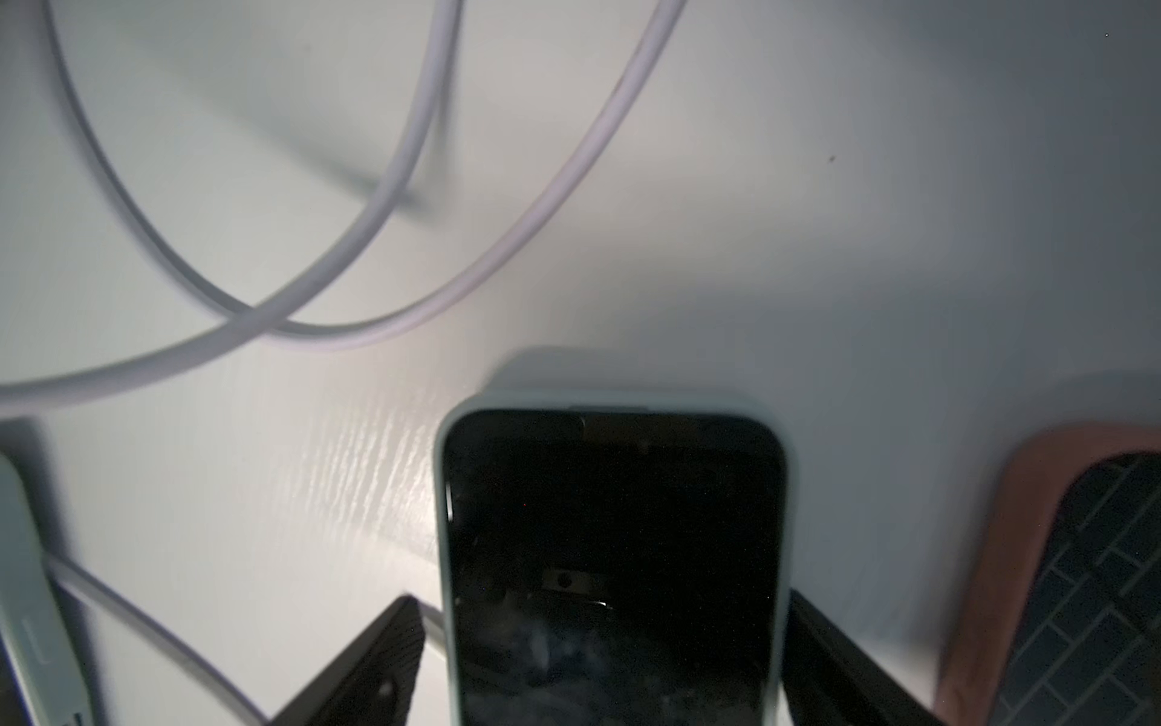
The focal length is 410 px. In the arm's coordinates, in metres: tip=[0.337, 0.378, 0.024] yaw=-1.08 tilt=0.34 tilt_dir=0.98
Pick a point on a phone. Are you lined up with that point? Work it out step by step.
Phone: pixel (614, 512)
Going straight down, the gripper lands at: (588, 608)
Offset right in the image: about 0.006 m
Offset up in the image: about 0.024 m
Image right, in the arm's axes = (cos(yaw), sin(yaw)) = (cos(-1.08), sin(-1.08)) = (0.471, -0.882)
Image up, in the arm's axes = (-sin(yaw), cos(yaw)) = (0.882, 0.471)
Move = offset right * image right + offset up * image up = 0.006 * (0.471, -0.882) + 0.024 * (0.882, 0.471) = (0.024, 0.006) m
New position = tip + move = (0.337, 0.378) + (0.024, 0.006) = (0.361, 0.384) m
Distance to move = sqrt(0.024^2 + 0.006^2) = 0.025 m
Lined up (within 0.02 m)? 0.025 >= 0.02, so no
